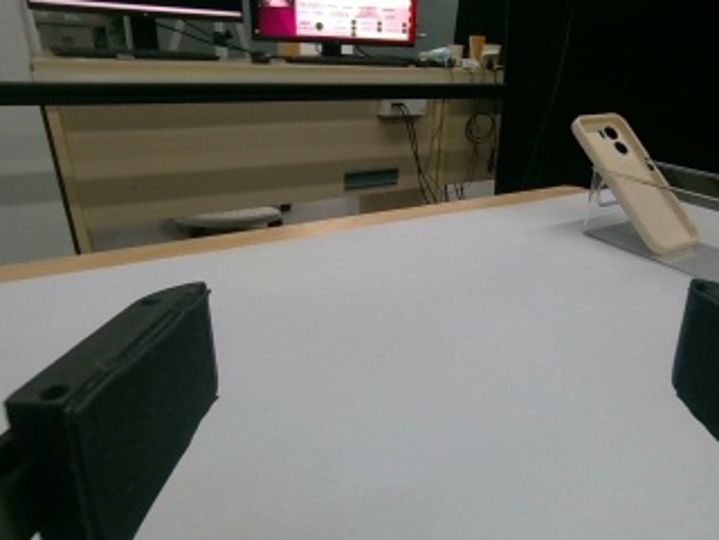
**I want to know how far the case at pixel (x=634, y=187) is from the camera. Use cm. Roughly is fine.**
48 cm from the camera.

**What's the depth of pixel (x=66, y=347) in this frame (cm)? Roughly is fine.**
It's 30 cm away.

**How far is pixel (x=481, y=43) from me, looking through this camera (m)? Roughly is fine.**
Estimated at 2.03 m.

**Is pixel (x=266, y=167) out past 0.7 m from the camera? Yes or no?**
yes

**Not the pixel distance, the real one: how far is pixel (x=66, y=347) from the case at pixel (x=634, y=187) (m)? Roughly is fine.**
It's about 0.51 m.

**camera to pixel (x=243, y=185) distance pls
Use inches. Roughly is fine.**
It's 60 in away.

